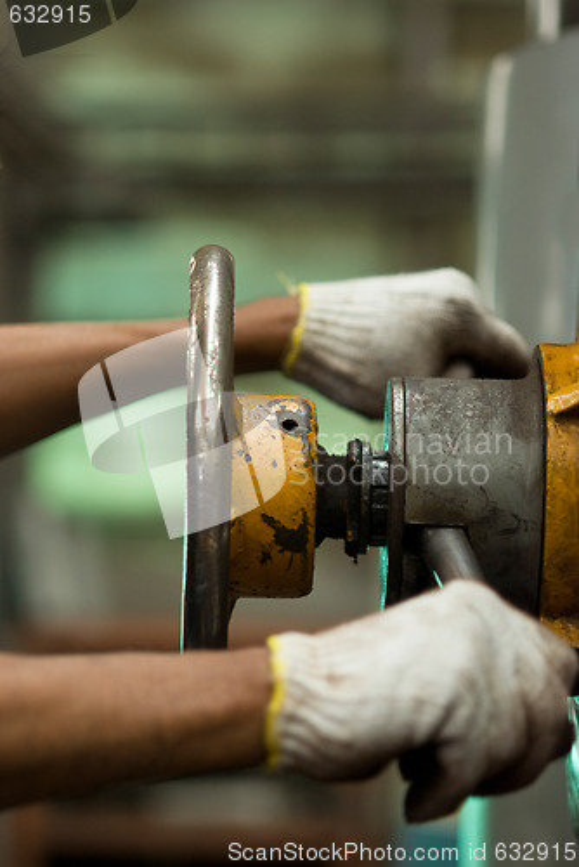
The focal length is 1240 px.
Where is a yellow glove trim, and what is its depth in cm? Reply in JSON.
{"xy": [274, 701], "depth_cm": 67.6}
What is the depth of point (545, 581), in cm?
79.2
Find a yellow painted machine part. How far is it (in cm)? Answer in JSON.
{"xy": [273, 498], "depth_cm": 77.9}
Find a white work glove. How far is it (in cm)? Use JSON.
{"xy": [396, 335], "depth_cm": 100.3}
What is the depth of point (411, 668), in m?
0.682
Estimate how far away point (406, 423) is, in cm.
81.1
